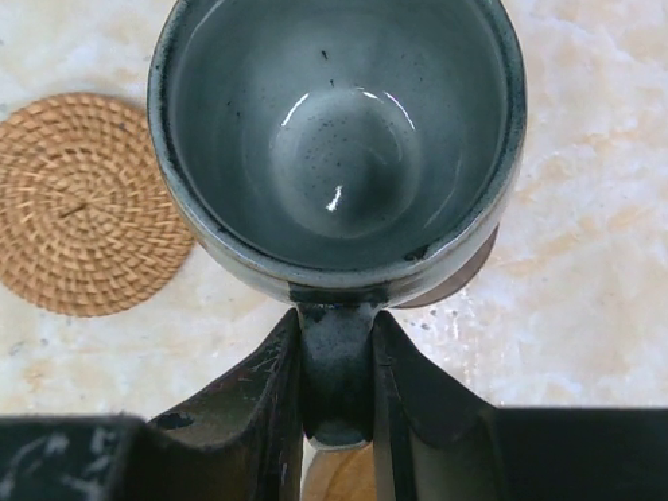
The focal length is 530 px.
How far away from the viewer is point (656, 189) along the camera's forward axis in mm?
248

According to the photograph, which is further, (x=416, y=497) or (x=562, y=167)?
(x=562, y=167)

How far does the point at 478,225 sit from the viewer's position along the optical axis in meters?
0.115

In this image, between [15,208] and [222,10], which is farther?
[15,208]

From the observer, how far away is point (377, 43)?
0.134 meters

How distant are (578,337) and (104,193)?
0.750 feet

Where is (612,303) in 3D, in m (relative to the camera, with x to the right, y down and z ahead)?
(0.134, 0.026, 0.247)

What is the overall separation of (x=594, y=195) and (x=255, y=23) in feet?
0.628

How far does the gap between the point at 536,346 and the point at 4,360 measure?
0.803 ft

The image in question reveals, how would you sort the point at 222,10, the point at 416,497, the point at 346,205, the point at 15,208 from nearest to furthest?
1. the point at 416,497
2. the point at 222,10
3. the point at 346,205
4. the point at 15,208

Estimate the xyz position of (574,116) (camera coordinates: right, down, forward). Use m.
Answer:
(0.115, -0.064, 0.247)

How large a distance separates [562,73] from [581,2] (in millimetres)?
36

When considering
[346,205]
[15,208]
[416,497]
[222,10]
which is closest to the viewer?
[416,497]

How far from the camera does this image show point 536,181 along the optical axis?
0.809ft

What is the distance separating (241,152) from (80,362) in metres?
0.163

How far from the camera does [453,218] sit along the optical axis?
0.125 metres

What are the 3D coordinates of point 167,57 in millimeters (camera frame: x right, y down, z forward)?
(-34, -40, 110)

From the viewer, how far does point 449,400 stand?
0.087 m

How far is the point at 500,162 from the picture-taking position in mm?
116

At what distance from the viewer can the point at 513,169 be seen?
11.5 centimetres

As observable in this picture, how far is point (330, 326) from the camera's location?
12.6cm

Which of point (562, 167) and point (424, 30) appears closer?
point (424, 30)

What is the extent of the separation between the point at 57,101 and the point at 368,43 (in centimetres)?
16.7
